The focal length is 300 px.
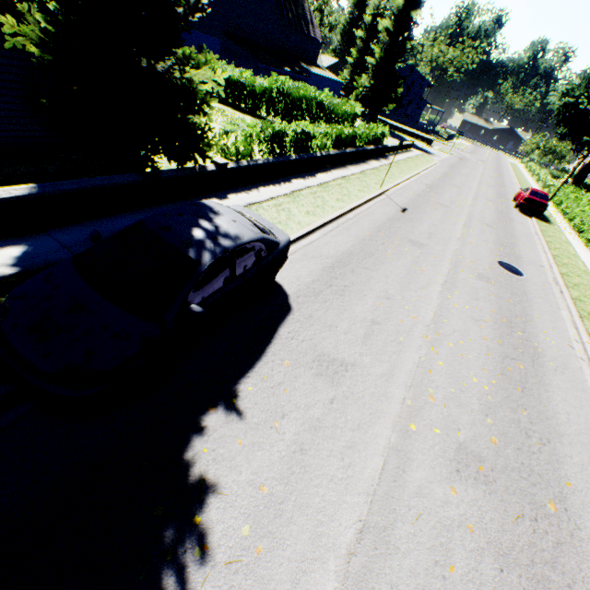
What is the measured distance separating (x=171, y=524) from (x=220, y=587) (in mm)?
780

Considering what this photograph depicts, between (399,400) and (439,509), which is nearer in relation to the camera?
(439,509)

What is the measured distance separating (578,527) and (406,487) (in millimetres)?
2829

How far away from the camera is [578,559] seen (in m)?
4.09

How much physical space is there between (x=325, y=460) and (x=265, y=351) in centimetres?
201

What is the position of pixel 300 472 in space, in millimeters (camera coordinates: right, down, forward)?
(68, 2365, 3932)

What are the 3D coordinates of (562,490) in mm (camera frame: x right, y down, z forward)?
(4415, 3230, 4863)

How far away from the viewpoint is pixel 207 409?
13.9ft

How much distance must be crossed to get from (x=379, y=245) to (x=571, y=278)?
32.7 ft

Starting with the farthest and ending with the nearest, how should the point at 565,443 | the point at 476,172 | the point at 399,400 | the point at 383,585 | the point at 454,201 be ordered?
the point at 476,172, the point at 454,201, the point at 565,443, the point at 399,400, the point at 383,585

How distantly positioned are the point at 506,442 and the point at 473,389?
3.54ft

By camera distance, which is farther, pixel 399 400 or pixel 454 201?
pixel 454 201

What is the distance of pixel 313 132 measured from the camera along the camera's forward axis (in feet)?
49.2

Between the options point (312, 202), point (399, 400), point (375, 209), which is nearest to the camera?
point (399, 400)

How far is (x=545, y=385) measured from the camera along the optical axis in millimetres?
6902

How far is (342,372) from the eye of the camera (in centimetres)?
546

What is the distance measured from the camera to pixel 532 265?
44.4 ft

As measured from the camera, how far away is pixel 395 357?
20.3ft

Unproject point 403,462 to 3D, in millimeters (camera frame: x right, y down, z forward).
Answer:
(1634, 2524, 4449)

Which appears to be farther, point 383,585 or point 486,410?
point 486,410

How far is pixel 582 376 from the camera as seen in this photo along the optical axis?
301 inches

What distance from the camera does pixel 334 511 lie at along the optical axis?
12.1 feet

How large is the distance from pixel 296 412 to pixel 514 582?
3.34 m
